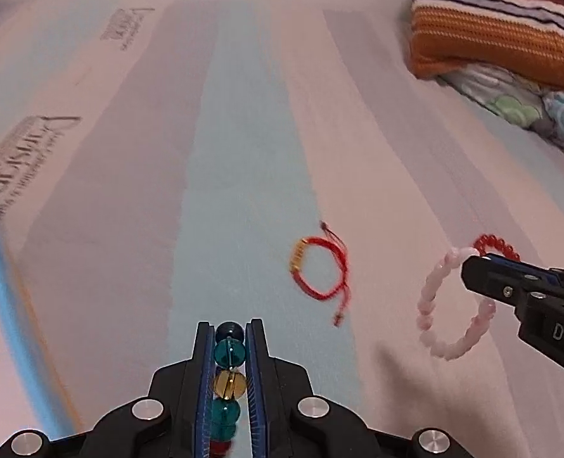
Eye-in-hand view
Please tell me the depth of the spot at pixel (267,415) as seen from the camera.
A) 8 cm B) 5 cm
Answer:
A
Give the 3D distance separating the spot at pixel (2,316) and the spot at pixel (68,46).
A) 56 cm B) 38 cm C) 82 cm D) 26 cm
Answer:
C
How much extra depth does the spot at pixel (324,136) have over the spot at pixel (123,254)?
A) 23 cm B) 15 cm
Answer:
A
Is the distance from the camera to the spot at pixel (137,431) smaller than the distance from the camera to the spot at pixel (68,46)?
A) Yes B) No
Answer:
A
